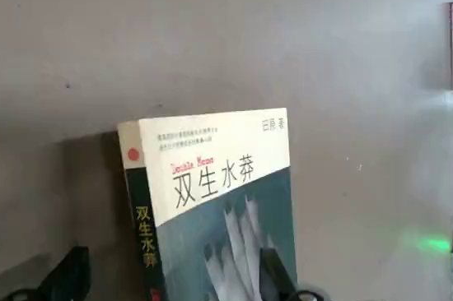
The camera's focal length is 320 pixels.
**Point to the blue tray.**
not in the image

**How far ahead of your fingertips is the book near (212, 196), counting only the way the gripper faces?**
about 3.5 centimeters

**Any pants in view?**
no

